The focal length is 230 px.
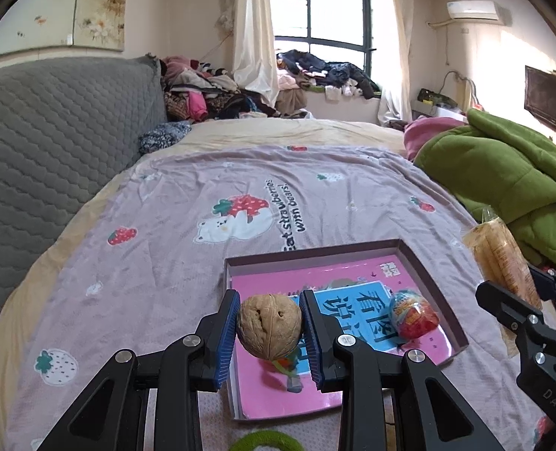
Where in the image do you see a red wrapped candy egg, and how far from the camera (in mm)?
(412, 312), 231 mm

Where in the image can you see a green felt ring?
[266,448]

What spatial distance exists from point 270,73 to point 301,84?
453 millimetres

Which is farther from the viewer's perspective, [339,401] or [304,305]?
[339,401]

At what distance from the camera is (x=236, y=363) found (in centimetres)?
22.8

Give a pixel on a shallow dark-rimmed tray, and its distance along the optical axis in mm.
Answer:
[426,285], 302 mm

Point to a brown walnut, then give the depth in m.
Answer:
(269, 326), 0.093 m

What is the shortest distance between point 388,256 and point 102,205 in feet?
2.277

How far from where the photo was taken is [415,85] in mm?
2234

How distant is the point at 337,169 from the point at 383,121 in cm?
235.8

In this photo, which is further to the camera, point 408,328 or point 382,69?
point 382,69

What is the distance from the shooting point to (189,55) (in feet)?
6.040

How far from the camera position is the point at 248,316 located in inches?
3.85

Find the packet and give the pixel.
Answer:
[501,264]

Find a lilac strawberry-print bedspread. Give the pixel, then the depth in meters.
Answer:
(184, 219), 0.450 meters

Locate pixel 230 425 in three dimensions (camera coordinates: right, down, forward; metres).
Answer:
(-0.047, 0.201, 0.165)

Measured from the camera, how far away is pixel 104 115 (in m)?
0.676

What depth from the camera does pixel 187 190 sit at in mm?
542

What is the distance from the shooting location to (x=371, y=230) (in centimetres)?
43.7

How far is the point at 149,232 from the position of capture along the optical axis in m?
0.414

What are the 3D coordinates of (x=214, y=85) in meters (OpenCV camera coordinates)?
(-0.493, -1.131, 1.570)

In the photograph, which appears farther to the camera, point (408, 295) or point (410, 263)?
point (410, 263)

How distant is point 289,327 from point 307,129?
1.209 m
